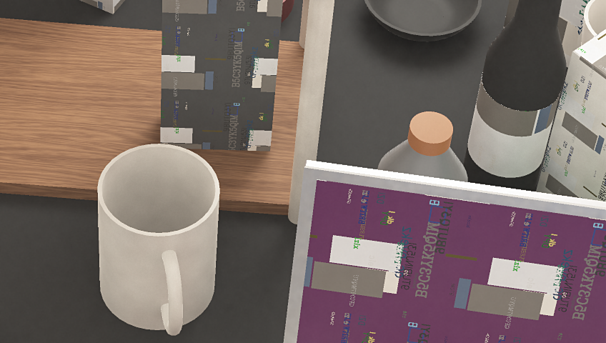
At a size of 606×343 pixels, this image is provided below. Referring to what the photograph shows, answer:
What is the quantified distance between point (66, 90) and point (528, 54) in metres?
0.387

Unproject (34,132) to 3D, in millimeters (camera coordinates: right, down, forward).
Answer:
(-213, -31, 1390)

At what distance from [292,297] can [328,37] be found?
18.3 centimetres

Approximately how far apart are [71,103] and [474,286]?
41.6 centimetres

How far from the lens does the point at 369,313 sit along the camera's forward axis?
1.181 metres

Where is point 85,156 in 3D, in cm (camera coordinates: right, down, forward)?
(-17.1, -1.2, 137.7)

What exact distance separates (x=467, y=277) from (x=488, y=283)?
0.047 ft

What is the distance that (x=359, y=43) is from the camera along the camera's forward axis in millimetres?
1501

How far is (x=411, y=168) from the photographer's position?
122.0cm

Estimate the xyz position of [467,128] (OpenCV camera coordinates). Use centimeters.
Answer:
(13.6, -3.6, 144.4)

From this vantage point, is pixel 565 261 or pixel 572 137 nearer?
pixel 565 261

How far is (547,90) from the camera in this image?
4.231 ft

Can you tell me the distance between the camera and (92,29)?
1.471m

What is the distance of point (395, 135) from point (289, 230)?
0.137m

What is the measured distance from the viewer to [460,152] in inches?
56.13

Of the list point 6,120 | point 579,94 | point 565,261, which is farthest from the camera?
point 6,120

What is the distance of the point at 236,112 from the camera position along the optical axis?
1.359 meters

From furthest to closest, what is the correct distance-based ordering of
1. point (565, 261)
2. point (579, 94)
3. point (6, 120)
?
point (6, 120) > point (579, 94) > point (565, 261)

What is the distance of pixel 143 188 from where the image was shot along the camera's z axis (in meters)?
1.291

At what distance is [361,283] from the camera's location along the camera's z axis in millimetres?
1166

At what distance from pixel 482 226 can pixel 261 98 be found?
0.280m

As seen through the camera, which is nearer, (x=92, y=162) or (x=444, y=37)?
(x=92, y=162)
